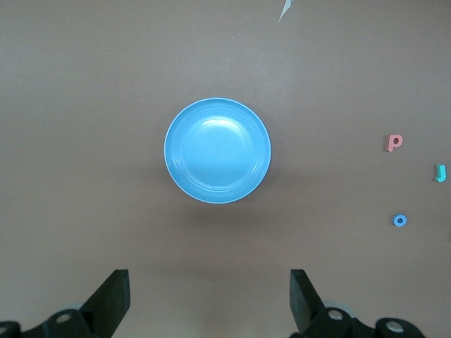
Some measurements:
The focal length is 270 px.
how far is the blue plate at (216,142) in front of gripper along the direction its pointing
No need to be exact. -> 37 centimetres more.
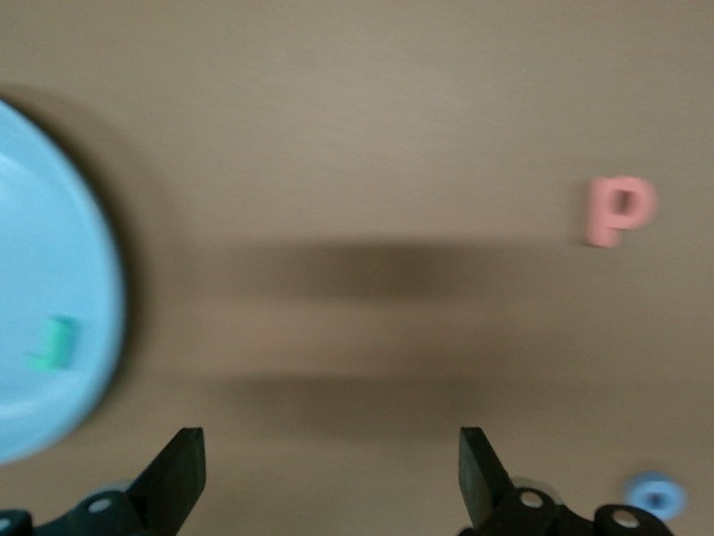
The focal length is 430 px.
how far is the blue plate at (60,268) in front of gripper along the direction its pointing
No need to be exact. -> 6 centimetres more.
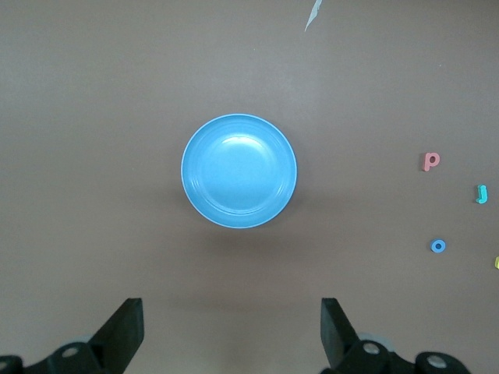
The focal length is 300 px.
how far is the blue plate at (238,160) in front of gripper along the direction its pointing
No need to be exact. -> 37 centimetres more.
